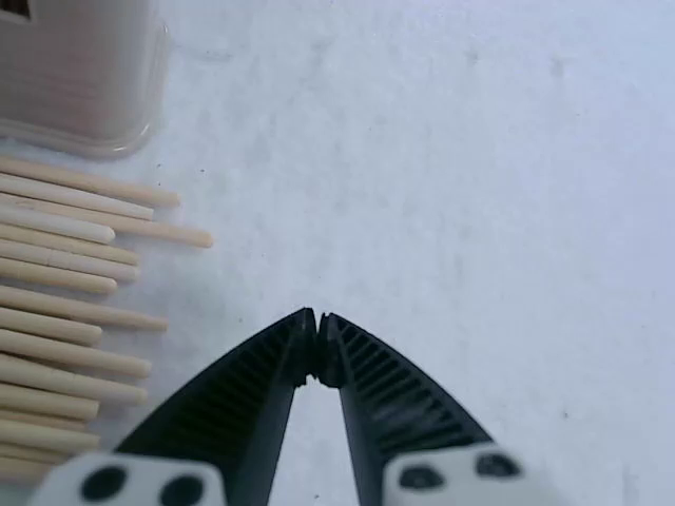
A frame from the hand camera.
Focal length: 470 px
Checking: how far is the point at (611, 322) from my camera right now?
230 millimeters
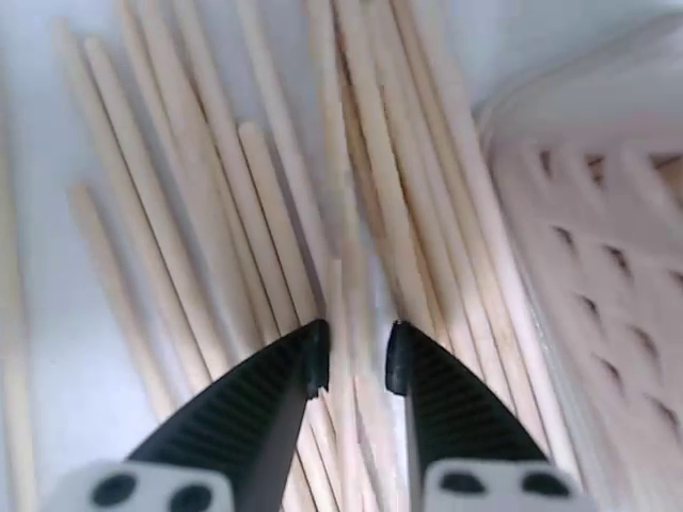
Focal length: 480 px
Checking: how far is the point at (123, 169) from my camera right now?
114 millimeters
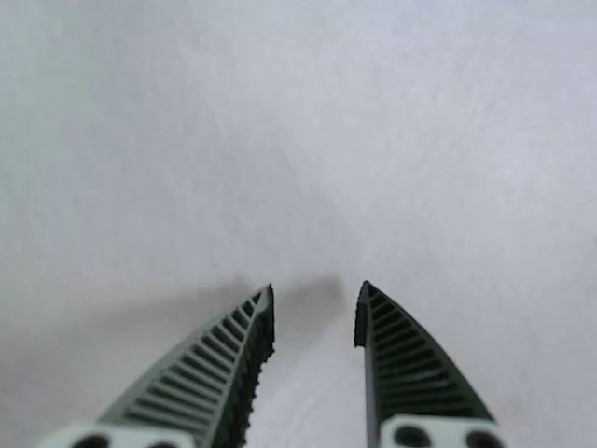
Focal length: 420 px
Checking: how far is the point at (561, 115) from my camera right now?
150 millimeters
